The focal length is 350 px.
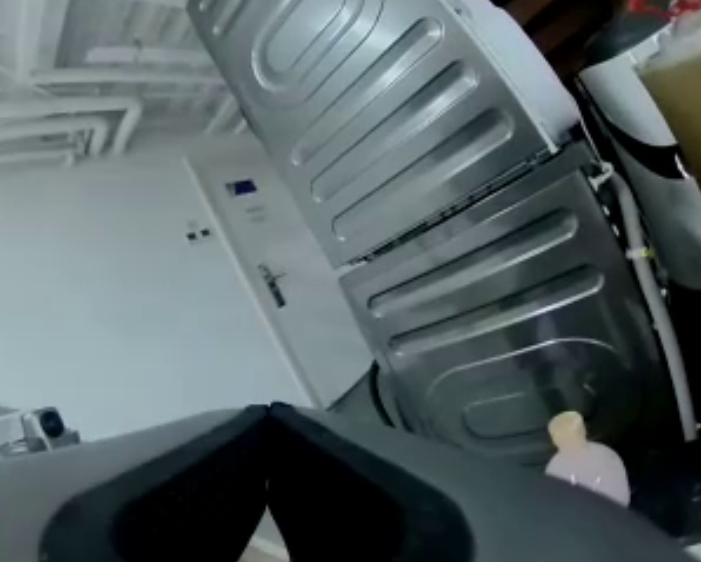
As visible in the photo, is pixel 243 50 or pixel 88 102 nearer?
pixel 243 50

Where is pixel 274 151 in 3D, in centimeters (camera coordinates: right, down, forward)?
(-16.3, -28.4, 72.9)

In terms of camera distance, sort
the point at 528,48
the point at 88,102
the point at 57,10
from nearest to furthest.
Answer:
the point at 528,48 < the point at 57,10 < the point at 88,102

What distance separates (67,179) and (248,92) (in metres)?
1.66

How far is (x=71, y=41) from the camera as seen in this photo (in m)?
1.12

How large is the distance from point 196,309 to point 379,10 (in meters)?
1.86

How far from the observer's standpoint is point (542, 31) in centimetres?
160.3

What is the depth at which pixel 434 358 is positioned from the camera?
0.71 meters

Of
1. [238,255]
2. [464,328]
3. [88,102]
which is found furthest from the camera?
[238,255]

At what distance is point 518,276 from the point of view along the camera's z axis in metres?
0.57

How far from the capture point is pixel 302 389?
2.33 m

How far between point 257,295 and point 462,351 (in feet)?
6.02

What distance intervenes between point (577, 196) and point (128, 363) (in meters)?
1.90

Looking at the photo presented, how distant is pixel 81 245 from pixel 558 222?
204.5 centimetres

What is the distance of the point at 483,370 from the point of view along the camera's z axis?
2.177 feet

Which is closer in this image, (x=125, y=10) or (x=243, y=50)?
(x=243, y=50)

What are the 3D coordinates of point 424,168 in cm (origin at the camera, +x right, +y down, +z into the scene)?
(13.0, -18.7, 58.6)

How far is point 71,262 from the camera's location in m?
1.50

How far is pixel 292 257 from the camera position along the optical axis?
2.65 metres

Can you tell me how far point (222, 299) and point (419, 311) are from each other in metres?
1.69

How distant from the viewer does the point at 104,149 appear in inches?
69.73

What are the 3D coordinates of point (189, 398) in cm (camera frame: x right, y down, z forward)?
(-84.2, 66.3, 177.4)
